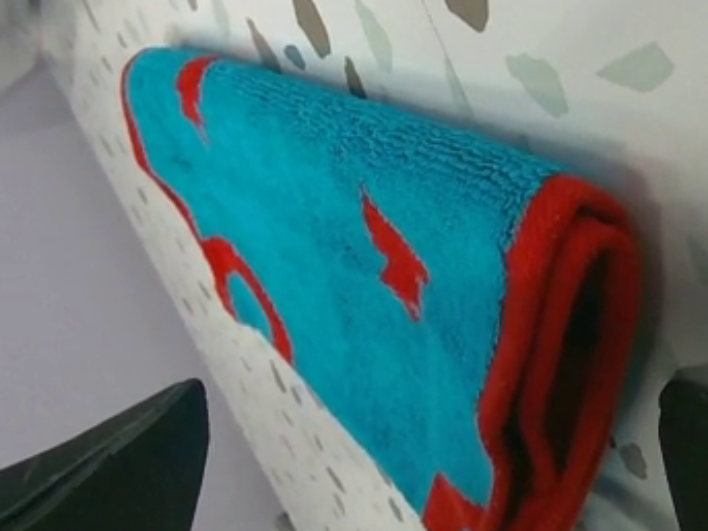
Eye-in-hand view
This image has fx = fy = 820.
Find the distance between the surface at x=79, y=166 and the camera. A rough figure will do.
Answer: I'd say 30in.
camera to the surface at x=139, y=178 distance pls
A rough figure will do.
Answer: Somewhere near 22in.
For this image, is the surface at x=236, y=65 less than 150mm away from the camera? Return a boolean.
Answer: False
